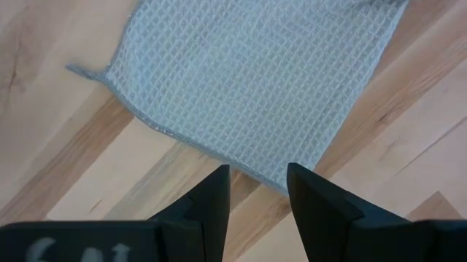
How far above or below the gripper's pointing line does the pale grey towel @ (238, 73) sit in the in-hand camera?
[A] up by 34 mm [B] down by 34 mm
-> A
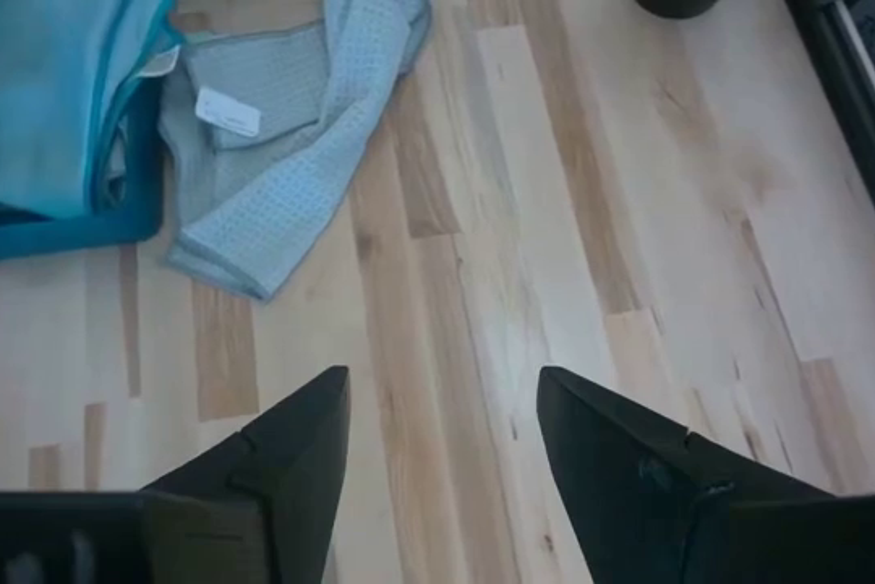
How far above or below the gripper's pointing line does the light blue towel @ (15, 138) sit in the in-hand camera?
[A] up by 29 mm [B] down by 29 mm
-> A
